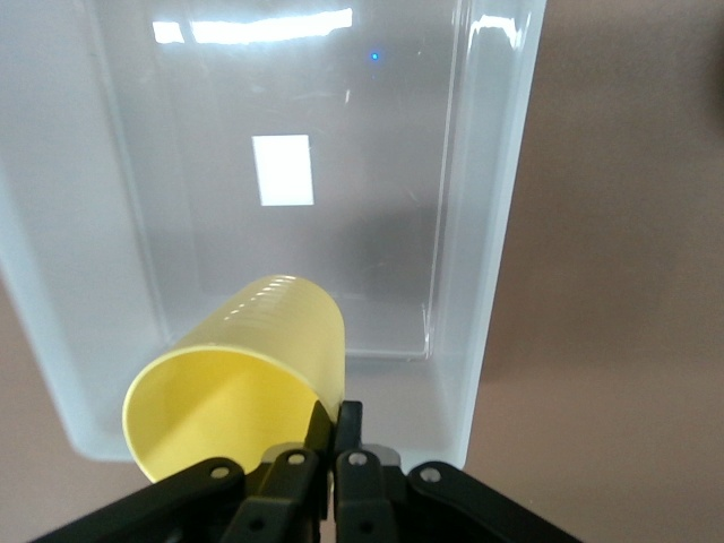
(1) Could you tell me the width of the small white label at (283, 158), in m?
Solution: 0.035
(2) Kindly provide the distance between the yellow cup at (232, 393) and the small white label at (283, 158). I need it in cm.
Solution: 15.4
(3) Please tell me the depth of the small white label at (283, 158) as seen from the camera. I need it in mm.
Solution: 283
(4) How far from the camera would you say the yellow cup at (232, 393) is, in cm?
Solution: 20.1
